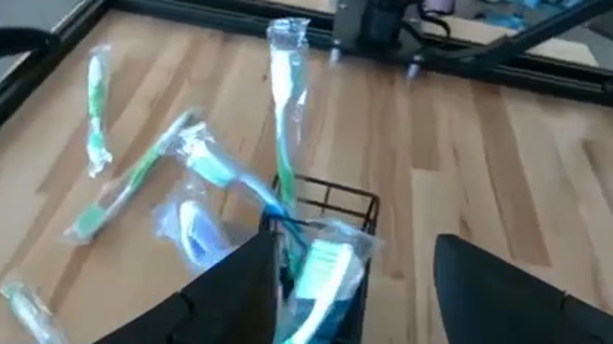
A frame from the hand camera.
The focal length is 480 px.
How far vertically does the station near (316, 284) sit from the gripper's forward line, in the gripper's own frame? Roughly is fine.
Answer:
down by 5 cm
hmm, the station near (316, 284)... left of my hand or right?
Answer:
left
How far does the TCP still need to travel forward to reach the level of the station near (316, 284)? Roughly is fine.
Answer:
6 cm
